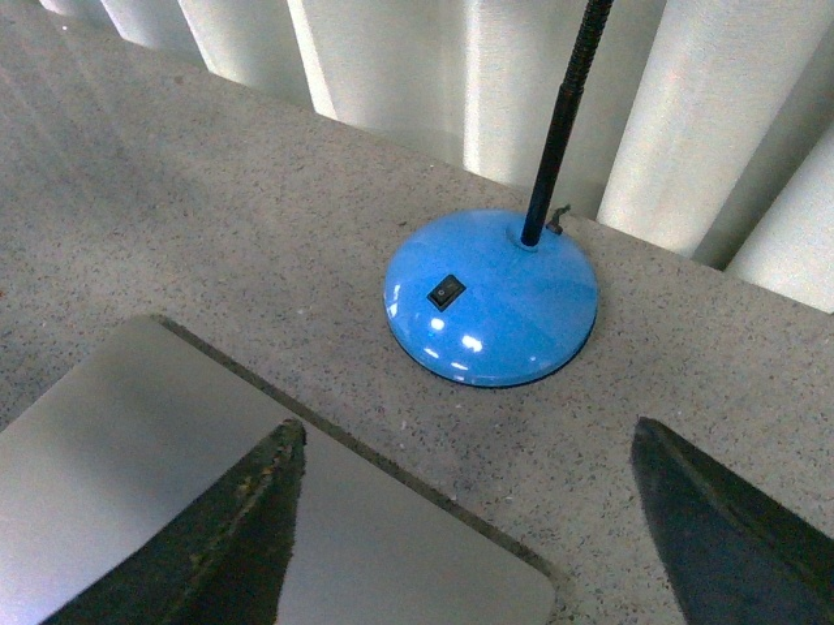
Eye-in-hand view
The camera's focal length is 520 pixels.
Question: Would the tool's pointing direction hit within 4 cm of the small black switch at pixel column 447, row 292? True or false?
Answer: false

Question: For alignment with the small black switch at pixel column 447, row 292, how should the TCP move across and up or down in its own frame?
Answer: 0.9 cm to the right, 7.3 cm down

